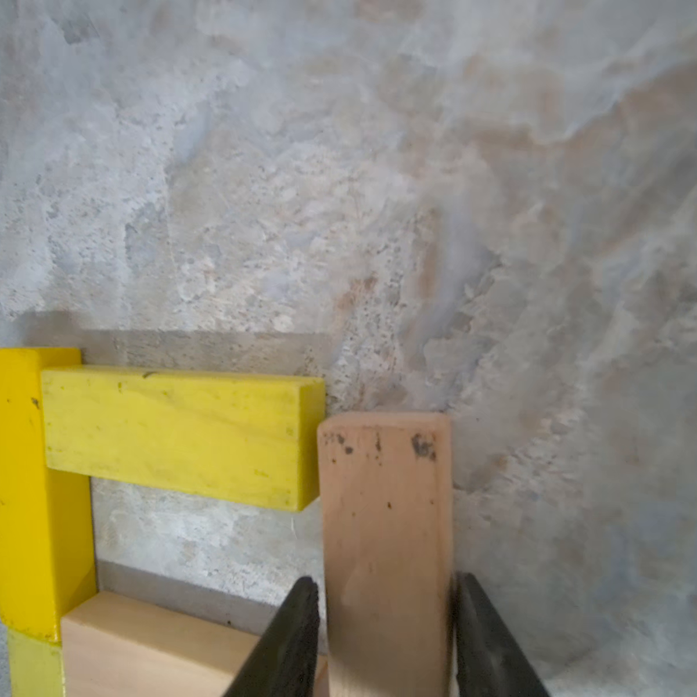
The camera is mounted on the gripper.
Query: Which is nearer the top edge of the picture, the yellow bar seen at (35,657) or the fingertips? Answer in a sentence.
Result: The fingertips are nearer the top of the picture than the yellow bar seen at (35,657).
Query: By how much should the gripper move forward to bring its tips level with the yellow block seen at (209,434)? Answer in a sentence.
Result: For the fingertips to be even with the yellow block seen at (209,434), the arm must advance 2.0 centimetres.
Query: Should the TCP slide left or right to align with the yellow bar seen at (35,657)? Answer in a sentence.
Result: Relative to my fingers, the yellow bar seen at (35,657) is on my left.
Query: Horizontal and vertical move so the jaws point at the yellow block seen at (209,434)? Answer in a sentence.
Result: Lining the jaws up with the yellow block seen at (209,434) requires a translation of 4.5 centimetres to the left and 2.9 centimetres up.
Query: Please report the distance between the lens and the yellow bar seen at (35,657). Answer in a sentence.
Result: The camera sees the yellow bar seen at (35,657) at a depth of 13.6 centimetres.
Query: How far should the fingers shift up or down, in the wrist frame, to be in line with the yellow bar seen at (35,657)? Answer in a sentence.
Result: In the end effector frame, the vertical misalignment between the approach axis and the yellow bar seen at (35,657) is 5.6 centimetres down.
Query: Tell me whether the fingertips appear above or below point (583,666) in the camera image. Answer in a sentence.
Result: The fingertips appear above point (583,666) in the camera image.
